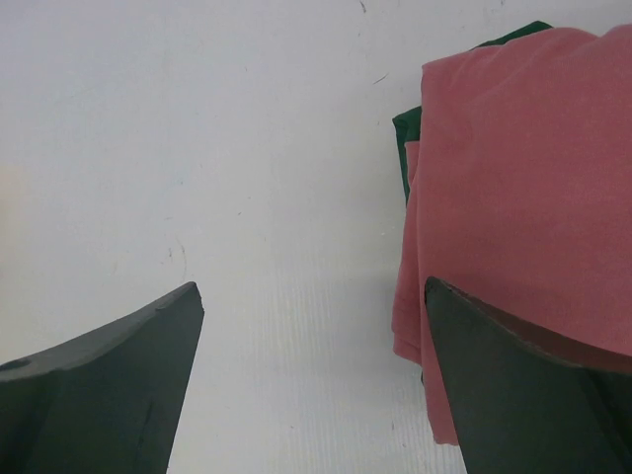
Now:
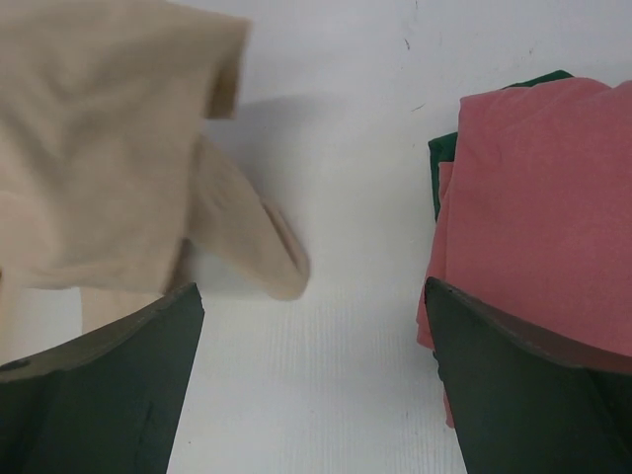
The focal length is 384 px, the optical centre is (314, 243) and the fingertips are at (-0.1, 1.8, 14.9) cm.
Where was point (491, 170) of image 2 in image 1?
[462, 148]
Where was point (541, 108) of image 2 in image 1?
[516, 69]
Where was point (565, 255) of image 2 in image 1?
[554, 243]
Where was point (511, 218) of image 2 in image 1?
[488, 204]
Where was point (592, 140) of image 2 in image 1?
[579, 104]
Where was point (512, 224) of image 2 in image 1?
[489, 211]
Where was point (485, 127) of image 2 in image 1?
[452, 98]
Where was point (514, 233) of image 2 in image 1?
[494, 221]
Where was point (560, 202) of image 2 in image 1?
[544, 182]
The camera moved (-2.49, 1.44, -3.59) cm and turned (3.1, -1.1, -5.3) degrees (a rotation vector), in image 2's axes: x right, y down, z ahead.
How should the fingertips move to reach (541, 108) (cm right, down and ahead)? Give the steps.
In image 1: (516, 69)
Lens distortion: small
Corrected for the turn = (516, 69) rotated by (-3.1, 1.1, 5.3) degrees = (535, 111)
Shift in x = 535 - 541 = -6 px, too small to triangulate
Estimated depth: about 23.2 cm
Right of the camera: about 14.0 cm
Down from the camera: about -8.3 cm
From the fingertips = (right, down, depth) - fingertips = (14.0, -8.3, 23.2) - (-0.1, 1.8, 14.9) = (14.1, -10.1, 8.3) cm
Is that point where the fingertips would close? no
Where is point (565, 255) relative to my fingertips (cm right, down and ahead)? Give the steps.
In image 1: (554, 243)
Lens distortion: small
Corrected for the turn = (554, 243) rotated by (-3.1, 1.1, 5.3) degrees = (563, 287)
Shift in y = 287 - 255 = 32 px
Pixels from centre = 287 - 243 = 44 px
Depth = (focal length * move down - pixels from centre * move ahead) / shift = (384 * 1.44 - 44 * (-3.59)) / 32 = (552.96 - (-157.96)) / 32 = 710.92 / 32 = 22.2 cm
Right of the camera: about 14.8 cm
Down from the camera: about 0.7 cm
From the fingertips = (right, down, depth) - fingertips = (14.8, 0.7, 22.2) - (-0.1, 1.8, 14.9) = (14.9, -1.1, 7.3) cm
Is that point where the fingertips would close? no
